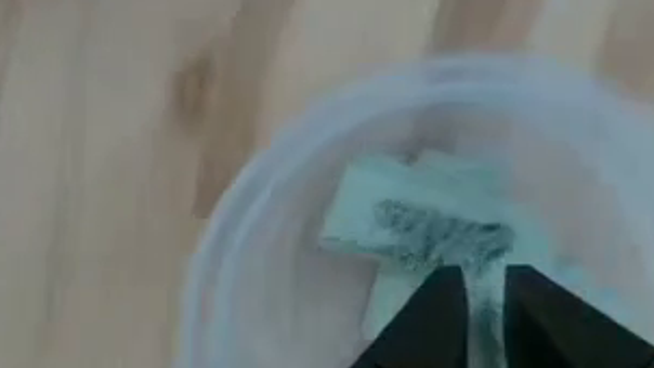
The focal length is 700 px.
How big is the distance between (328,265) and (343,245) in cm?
1.1

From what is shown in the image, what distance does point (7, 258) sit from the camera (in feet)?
0.578

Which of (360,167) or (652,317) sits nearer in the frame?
(360,167)

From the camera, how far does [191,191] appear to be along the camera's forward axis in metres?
0.180

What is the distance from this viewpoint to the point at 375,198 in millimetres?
175

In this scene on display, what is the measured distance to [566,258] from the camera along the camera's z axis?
0.195 meters

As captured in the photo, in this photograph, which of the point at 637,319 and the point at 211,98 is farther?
the point at 637,319

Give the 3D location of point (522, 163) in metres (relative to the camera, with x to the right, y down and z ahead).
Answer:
(0.055, -0.006, 0.190)

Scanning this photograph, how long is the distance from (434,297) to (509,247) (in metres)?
0.092

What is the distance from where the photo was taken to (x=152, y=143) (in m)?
0.178

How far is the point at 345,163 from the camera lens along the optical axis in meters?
0.183

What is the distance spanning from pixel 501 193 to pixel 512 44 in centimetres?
4.1

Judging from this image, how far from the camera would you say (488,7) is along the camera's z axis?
7.26 inches

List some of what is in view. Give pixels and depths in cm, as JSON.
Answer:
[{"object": "pale green Stevia sachet", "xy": [414, 221], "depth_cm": 17.5}]

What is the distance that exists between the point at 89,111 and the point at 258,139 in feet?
0.132

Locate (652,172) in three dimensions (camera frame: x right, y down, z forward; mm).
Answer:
(95, -3, 195)

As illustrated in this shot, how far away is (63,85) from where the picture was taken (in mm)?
174

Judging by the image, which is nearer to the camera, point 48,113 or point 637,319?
point 48,113
